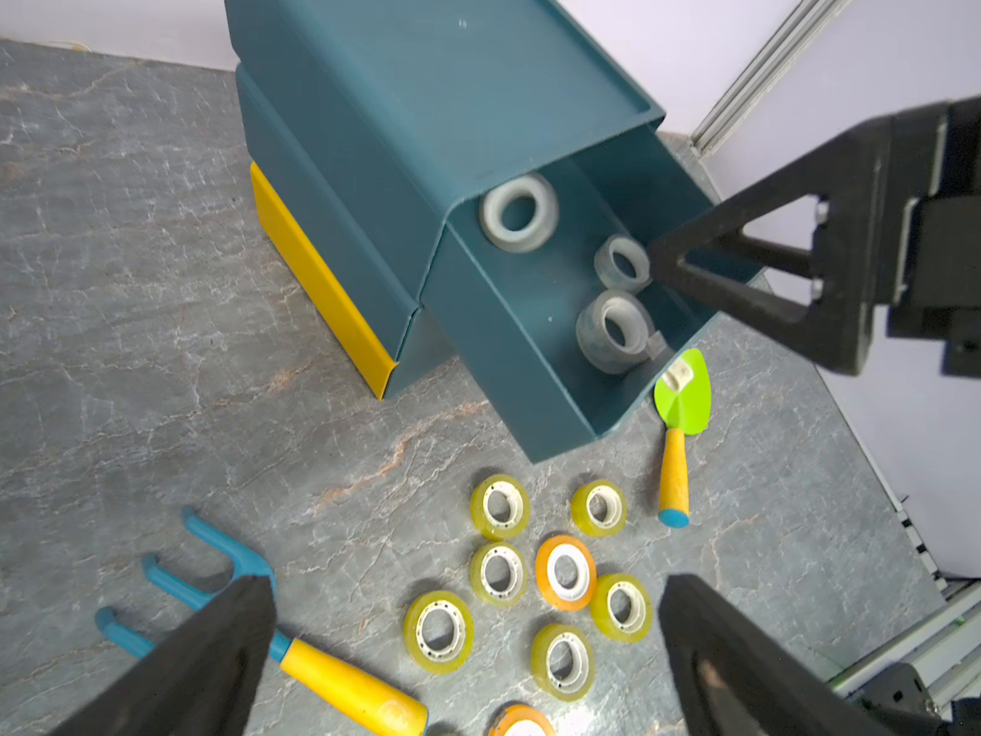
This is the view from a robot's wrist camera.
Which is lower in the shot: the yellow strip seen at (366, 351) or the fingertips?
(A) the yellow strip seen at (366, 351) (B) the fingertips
B
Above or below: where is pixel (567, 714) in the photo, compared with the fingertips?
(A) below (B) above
A
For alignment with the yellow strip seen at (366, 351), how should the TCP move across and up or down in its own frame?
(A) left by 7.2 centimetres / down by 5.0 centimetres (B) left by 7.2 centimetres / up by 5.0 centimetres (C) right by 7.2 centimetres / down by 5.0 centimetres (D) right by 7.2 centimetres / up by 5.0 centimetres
A
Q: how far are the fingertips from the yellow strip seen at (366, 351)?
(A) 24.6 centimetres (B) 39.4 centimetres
A
